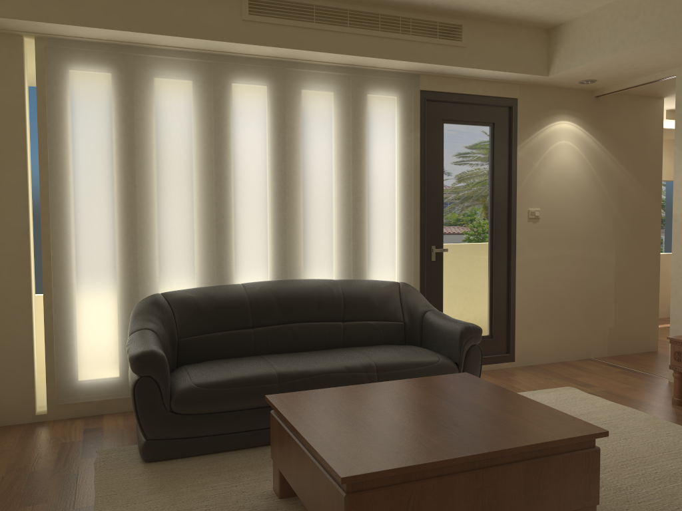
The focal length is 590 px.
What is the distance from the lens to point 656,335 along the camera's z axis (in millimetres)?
6132

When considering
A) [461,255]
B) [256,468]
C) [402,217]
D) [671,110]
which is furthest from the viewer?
[671,110]

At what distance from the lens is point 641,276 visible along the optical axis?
602 cm

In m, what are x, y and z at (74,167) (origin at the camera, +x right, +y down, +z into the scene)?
(-1.82, -0.60, 4.02)

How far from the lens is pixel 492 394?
2958 millimetres

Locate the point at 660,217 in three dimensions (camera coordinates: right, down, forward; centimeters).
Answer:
(328, -39, 607)

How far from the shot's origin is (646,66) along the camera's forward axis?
188 inches

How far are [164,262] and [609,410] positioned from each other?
3.35 meters

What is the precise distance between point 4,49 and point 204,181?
1.52m

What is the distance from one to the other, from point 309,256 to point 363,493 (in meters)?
2.76

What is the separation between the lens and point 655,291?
20.0ft

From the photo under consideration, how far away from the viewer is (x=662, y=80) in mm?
5061

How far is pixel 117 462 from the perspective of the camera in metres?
3.33

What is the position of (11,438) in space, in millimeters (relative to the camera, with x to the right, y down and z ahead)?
(-2073, 1155, 3717)

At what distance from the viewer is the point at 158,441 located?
131 inches

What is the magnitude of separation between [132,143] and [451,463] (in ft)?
10.3

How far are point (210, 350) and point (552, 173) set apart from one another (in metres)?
3.55

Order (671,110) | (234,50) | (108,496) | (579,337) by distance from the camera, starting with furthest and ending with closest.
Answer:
(671,110)
(579,337)
(234,50)
(108,496)

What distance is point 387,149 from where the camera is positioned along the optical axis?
4880 millimetres

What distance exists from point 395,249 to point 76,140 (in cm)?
255

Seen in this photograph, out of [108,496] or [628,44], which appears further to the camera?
[628,44]

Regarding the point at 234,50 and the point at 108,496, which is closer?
the point at 108,496
